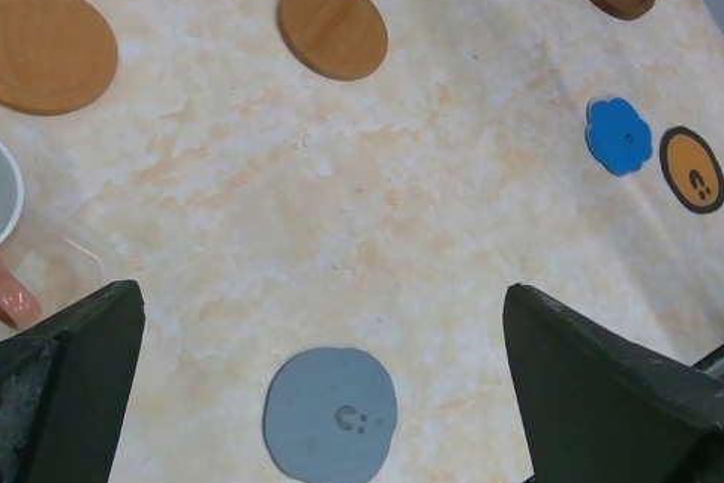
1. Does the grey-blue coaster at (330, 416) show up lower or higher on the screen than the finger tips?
Lower.
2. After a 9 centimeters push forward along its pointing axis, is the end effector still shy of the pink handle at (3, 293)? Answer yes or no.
No.
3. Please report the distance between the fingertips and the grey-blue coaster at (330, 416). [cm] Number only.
25.7
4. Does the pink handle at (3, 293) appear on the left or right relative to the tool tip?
left
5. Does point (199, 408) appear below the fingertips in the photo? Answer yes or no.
Yes.
